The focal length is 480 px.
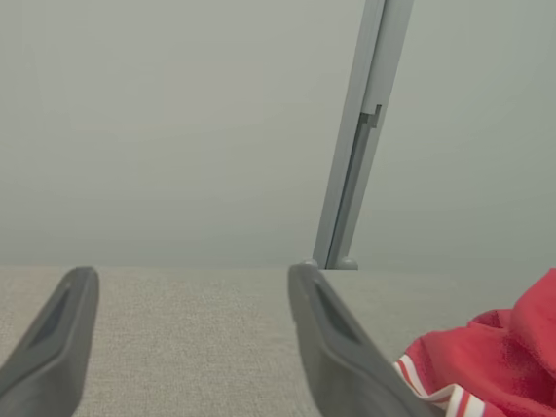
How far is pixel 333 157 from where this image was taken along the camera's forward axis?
77.2cm

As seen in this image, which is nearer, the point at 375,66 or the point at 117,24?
the point at 117,24

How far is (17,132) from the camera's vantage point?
0.60 meters

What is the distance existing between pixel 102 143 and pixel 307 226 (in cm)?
34.6

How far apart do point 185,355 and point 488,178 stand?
70.0 cm

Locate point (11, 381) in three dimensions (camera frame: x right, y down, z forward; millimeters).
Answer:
(-41, 27, 69)

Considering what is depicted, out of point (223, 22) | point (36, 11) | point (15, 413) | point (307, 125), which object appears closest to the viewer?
point (15, 413)

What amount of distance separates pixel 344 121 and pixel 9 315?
0.56 m

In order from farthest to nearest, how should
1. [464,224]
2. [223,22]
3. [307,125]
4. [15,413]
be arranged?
[464,224], [307,125], [223,22], [15,413]

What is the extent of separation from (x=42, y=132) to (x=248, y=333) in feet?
1.42

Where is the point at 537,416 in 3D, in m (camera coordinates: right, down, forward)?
(0.120, 0.098, 0.245)

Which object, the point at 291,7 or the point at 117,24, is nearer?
the point at 117,24

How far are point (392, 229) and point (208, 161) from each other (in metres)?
0.35

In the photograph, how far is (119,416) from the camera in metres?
0.27

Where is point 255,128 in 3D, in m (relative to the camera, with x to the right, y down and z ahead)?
(-0.033, -0.115, 0.713)

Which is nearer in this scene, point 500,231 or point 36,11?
point 36,11

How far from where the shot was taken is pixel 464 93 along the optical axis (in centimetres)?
80.3

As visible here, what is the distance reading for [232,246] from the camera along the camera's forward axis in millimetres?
771

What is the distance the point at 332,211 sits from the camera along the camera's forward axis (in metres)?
0.81

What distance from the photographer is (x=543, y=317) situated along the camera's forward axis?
30.4cm

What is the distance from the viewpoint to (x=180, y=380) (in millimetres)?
303

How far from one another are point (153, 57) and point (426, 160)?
46.6cm

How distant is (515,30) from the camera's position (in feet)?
2.57
